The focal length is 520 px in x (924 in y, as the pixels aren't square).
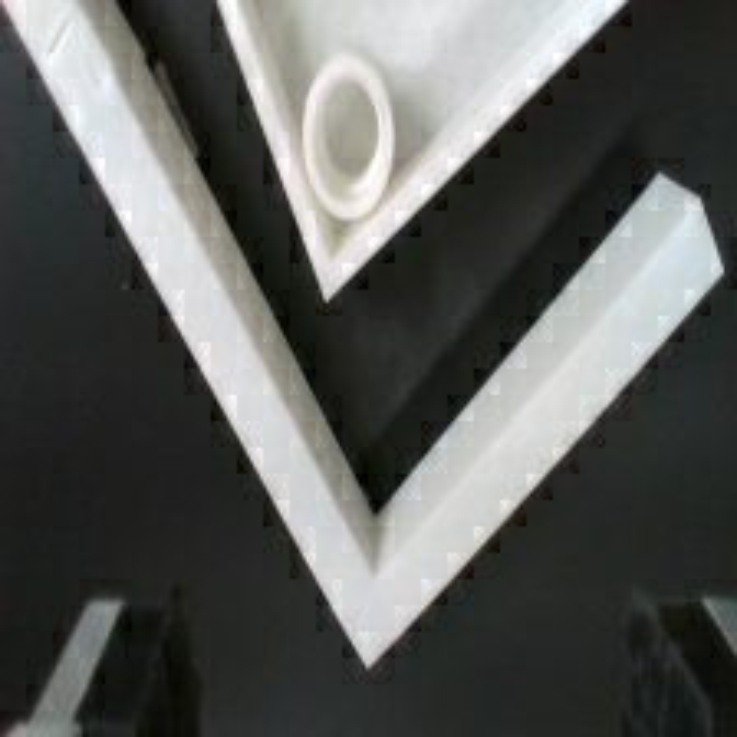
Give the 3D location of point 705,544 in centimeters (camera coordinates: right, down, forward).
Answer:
(16.0, 4.9, 25.2)

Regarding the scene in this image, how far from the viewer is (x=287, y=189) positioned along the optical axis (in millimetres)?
184

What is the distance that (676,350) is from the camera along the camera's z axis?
232 mm

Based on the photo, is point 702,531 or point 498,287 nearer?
point 498,287

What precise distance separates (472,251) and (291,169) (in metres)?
0.08

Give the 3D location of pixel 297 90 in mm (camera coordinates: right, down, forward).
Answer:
(-30, -60, 204)

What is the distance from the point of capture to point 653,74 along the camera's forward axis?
0.674ft

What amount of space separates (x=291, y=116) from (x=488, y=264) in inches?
3.48

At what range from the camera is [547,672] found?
0.27 m

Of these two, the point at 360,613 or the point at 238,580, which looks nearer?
the point at 360,613

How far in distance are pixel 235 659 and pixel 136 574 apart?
0.05 m

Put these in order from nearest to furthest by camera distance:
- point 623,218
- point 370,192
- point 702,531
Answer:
point 370,192
point 623,218
point 702,531

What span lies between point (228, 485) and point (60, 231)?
0.305 feet

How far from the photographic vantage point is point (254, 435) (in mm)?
206

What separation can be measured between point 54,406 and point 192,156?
0.312 feet

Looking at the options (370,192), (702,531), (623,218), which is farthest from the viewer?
(702,531)

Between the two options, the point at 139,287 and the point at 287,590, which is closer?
the point at 139,287

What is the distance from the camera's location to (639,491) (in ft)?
0.81

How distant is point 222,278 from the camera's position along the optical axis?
0.641 ft

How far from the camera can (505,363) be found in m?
0.23

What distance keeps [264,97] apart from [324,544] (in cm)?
10.3

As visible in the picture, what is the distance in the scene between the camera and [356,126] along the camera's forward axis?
20.8 cm

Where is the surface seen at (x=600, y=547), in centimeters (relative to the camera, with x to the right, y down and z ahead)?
(10.9, 5.0, 25.2)
